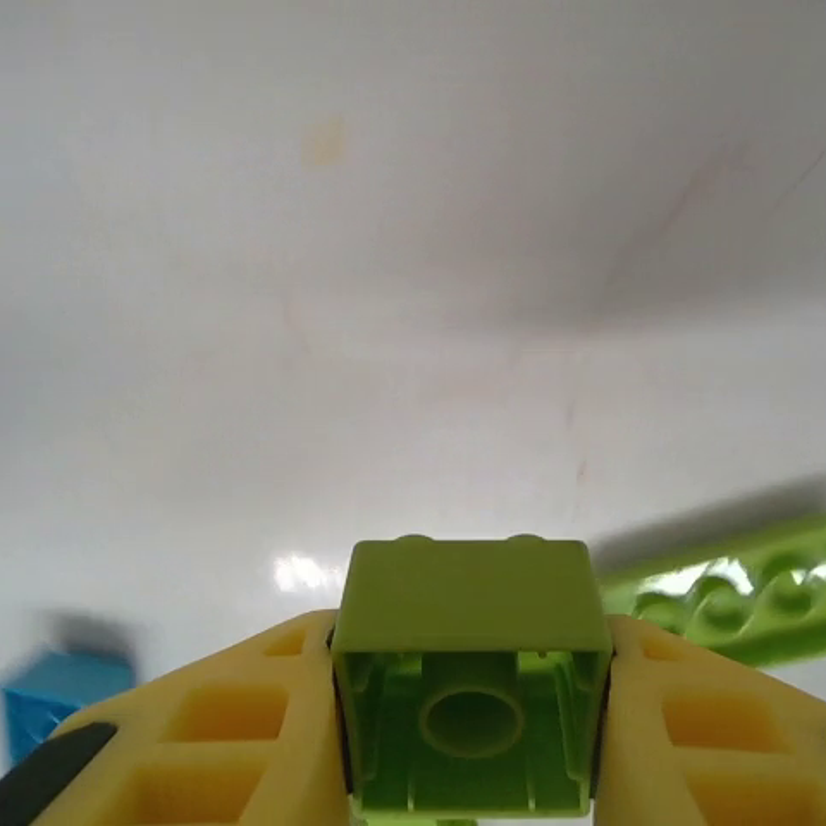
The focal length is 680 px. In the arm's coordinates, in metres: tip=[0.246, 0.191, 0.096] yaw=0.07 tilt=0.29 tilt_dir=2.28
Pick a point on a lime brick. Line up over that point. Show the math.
Lime brick: at (470, 637)
Where the gripper would land: (472, 654)
Gap right in the picture ≈ 0.002 m
Gap up in the picture ≈ 0.014 m
Picture right, in the arm's axes = (cos(yaw), sin(yaw)) = (cos(0.07), sin(0.07)) = (0.998, 0.070)
Picture up, in the arm's axes = (-sin(yaw), cos(yaw)) = (-0.070, 0.998)
Move = gap right × picture right + gap up × picture up = 0.002 × (0.998, 0.070) + 0.014 × (-0.070, 0.998) = (0.001, 0.014) m
Target = tip + move = (0.246, 0.191) + (0.001, 0.014) = (0.247, 0.205) m
Distance to move = √(0.001² + 0.014²) = 0.014 m
Lined up to begin with (within 0.02 m)? 0.014 < 0.02, so yes
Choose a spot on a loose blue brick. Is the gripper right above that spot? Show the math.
Loose blue brick: at (62, 689)
Where the gripper would land: (472, 654)
Gap right in the picture ≈ -0.137 m
Gap up in the picture ≈ -0.073 m
Picture right, in the arm's axes = (cos(yaw), sin(yaw)) = (cos(0.07), sin(0.07)) = (0.998, 0.070)
Picture up, in the arm's axes = (-sin(yaw), cos(yaw)) = (-0.070, 0.998)
Move = gap right × picture right + gap up × picture up = -0.137 × (0.998, 0.070) + (-0.073) × (-0.070, 0.998) = (-0.132, -0.082) m
Target = tip + move = (0.246, 0.191) + (-0.132, -0.082) = (0.114, 0.109) m
Distance to move = √((-0.132)² + (-0.082)²) = 0.155 m
Lined up (within 0.02 m)? 0.155 ≥ 0.02, so no
